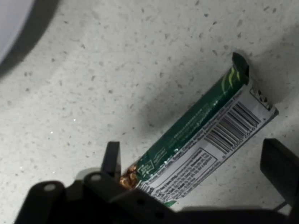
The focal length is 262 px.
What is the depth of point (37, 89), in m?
0.160
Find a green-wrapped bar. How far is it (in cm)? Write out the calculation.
Pixel: (193, 138)
Edges: (180, 117), (226, 159)
Span in the image = sqrt((226 - 180)^2 + (159 - 117)^2) = 62 px
Real span: about 4.3 cm
Depth = focal length * real span / span in the image = 262 * 4.3 / 62 = 18.2 cm
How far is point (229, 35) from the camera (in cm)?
16.1
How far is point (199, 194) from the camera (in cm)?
22.8
